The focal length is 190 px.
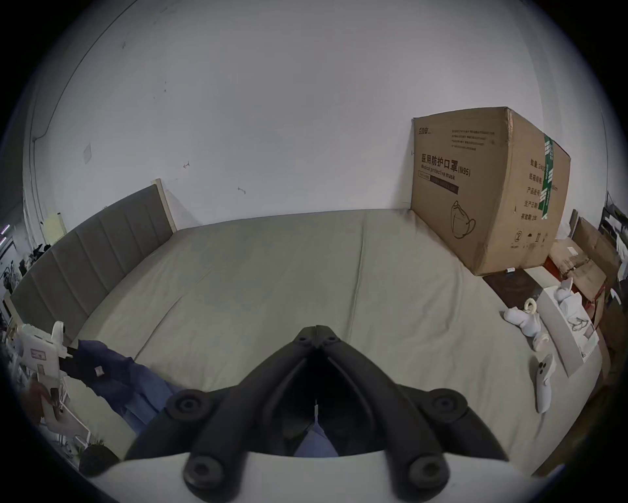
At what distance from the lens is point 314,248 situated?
644 mm

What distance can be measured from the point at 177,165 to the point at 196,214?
34.4 cm

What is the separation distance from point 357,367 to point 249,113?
1.041 metres

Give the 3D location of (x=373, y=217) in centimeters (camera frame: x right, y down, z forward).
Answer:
(28.2, -16.2, 84.4)

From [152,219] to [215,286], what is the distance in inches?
32.00

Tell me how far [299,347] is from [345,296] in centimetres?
36.3

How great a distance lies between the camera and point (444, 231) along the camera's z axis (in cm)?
61.7

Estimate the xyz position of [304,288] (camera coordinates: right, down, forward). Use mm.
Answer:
(-26, 95, 472)

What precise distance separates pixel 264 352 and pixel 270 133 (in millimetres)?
911

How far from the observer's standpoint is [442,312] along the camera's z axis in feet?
1.139

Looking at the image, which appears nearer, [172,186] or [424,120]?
[424,120]

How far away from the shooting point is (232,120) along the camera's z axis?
0.733 meters

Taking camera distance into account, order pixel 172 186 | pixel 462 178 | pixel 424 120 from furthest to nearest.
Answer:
1. pixel 172 186
2. pixel 424 120
3. pixel 462 178

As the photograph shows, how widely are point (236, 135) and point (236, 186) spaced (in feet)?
0.919

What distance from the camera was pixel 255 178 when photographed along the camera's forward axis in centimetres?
90.1

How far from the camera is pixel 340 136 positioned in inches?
30.67

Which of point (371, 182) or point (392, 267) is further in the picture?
point (371, 182)

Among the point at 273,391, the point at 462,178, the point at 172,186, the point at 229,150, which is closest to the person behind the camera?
the point at 273,391

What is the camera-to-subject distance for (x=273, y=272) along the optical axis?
54.5 cm

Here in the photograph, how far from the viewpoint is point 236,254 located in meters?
0.662

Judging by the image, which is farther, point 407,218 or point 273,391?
point 407,218

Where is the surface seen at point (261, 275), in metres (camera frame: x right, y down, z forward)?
(-0.156, 0.070, 0.538)

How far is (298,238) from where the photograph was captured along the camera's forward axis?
0.718 m
